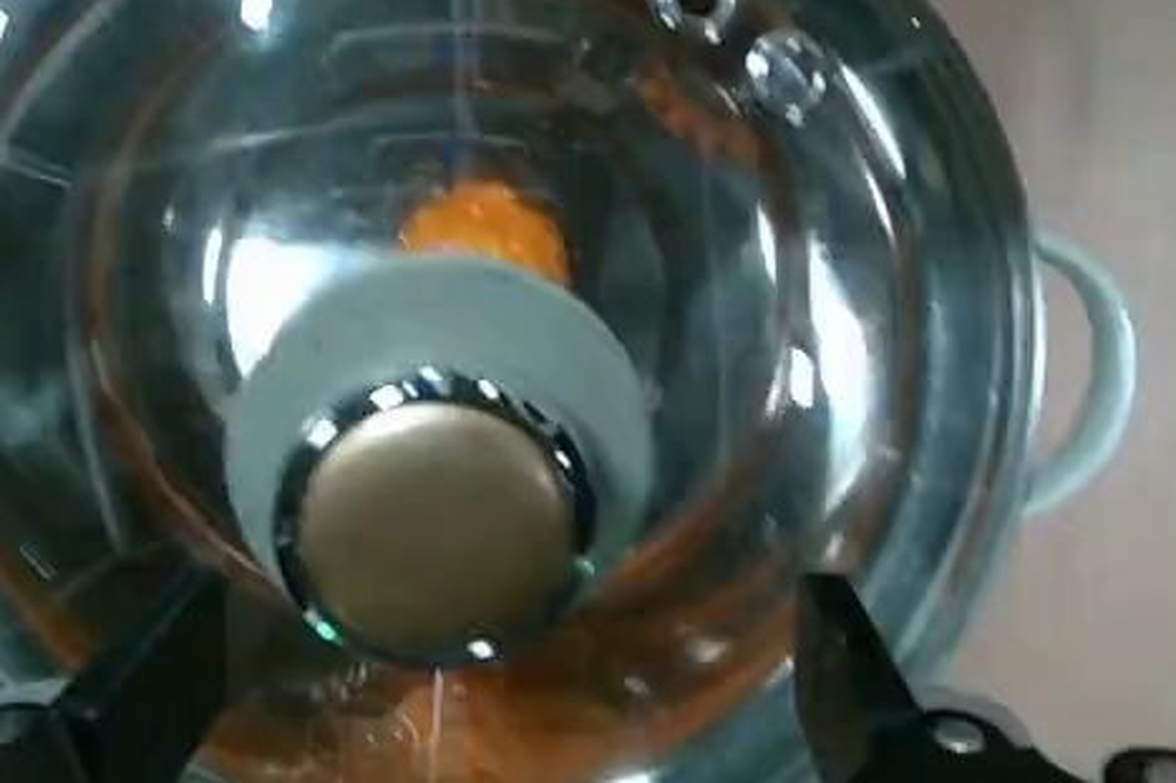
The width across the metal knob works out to 3.8 centimetres.
